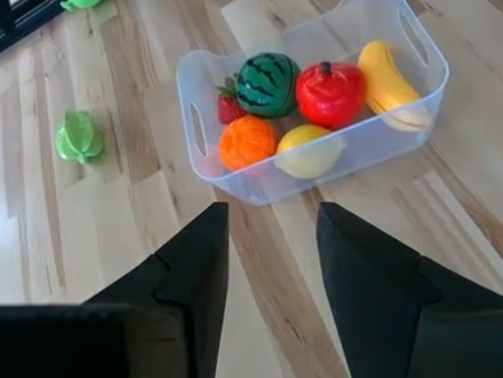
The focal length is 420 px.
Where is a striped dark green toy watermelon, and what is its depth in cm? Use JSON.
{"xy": [267, 77], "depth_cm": 34.5}
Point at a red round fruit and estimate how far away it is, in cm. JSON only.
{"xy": [332, 86], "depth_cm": 32.5}
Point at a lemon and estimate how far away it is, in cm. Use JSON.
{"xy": [307, 162], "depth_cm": 30.2}
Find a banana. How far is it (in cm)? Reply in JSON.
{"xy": [391, 92], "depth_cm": 32.3}
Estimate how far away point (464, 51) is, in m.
0.361
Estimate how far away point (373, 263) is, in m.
0.073
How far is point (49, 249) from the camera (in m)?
0.436
